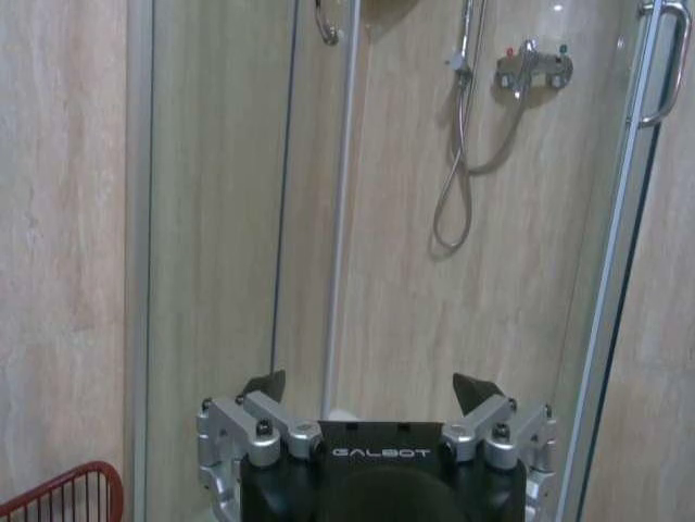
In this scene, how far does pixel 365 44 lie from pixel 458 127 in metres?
0.431

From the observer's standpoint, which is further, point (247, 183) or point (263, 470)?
point (247, 183)

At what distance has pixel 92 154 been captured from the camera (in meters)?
0.671

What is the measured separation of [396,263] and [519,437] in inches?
48.41

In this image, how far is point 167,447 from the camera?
83.7 cm

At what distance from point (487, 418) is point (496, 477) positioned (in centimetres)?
2.0

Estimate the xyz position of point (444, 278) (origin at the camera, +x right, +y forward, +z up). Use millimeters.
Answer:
(330, 1270, -38)

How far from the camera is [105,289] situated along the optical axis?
0.720 metres

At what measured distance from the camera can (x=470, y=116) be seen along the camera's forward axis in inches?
47.16

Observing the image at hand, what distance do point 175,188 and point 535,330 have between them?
1076 mm

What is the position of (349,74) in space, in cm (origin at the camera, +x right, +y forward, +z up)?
(-1.1, 127.6, 51.3)

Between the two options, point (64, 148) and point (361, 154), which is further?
point (361, 154)

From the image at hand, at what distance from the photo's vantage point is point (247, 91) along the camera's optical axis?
927 millimetres

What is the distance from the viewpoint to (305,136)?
1.140 metres

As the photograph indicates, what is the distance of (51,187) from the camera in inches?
24.63

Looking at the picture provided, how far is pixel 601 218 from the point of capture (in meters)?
0.679

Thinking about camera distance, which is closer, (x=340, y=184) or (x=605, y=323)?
(x=605, y=323)

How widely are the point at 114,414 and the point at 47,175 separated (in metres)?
0.389

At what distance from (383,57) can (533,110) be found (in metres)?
0.554

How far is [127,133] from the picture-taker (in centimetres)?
72.0

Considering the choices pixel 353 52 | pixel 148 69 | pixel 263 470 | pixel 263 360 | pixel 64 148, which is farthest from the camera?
pixel 353 52

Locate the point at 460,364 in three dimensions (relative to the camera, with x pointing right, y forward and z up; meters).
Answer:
(0.385, 1.257, -0.265)

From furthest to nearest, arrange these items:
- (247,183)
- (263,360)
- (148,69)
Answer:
(263,360)
(247,183)
(148,69)
